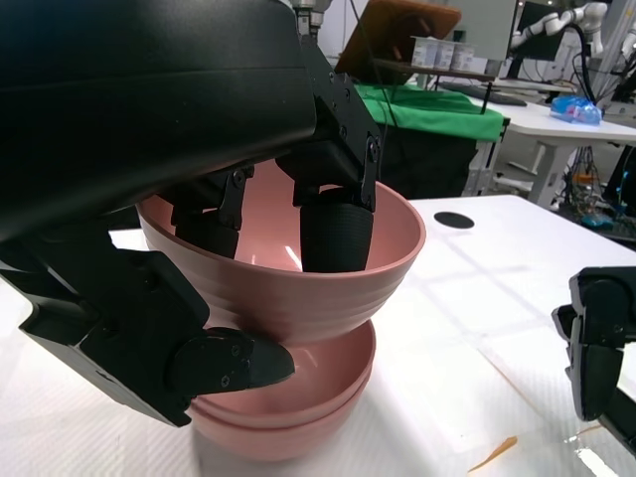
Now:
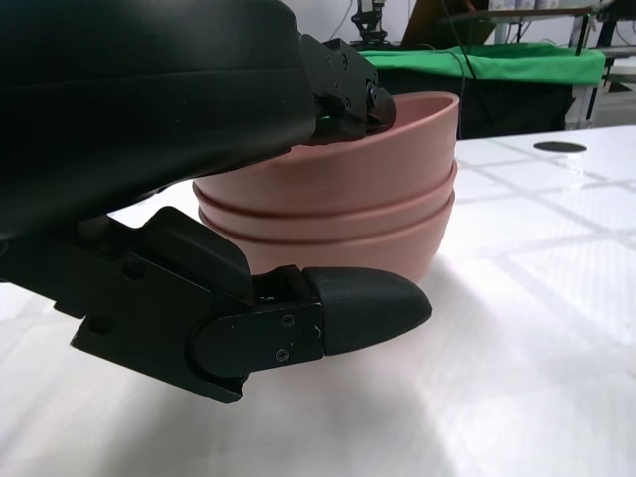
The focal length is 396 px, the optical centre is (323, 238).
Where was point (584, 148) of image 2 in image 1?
[472, 223]
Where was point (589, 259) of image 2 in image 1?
[451, 365]
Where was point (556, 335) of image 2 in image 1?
[414, 445]
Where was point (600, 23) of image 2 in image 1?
[510, 60]
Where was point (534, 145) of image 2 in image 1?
[435, 215]
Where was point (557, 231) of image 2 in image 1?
[434, 330]
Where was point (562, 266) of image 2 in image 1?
[431, 372]
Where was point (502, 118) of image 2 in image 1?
[417, 162]
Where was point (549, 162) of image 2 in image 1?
[442, 240]
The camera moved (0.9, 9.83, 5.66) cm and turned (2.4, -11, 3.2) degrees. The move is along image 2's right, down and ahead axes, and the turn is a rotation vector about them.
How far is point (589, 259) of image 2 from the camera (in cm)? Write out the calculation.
Match in image 1: (451, 365)
Lens distortion: small
Corrected for the turn = (451, 365) rotated by (-2.4, 11, -3.2) degrees = (553, 386)
Disparity in y = 386 - 259 = 127 px
Pixels from centre = 386 - 238 = 148 px
Depth = (focal length × move down - pixels from centre × move ahead) / disparity = (396 × 9.83 - 148 × 5.66) / 127 = (3892.68 - 837.68) / 127 = 3055 / 127 = 24.1 cm
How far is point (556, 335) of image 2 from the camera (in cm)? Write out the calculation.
Match in image 1: (414, 445)
Lens distortion: small
Corrected for the turn = (414, 445) rotated by (-2.4, 11, -3.2) degrees = (516, 474)
Disparity in y = 474 - 335 = 139 px
Pixels from centre = 474 - 238 = 236 px
Depth = (focal length × move down - pixels from centre × move ahead) / disparity = (396 × 9.83 - 236 × 5.66) / 139 = (3892.68 - 1335.76) / 139 = 2556.92 / 139 = 18.4 cm
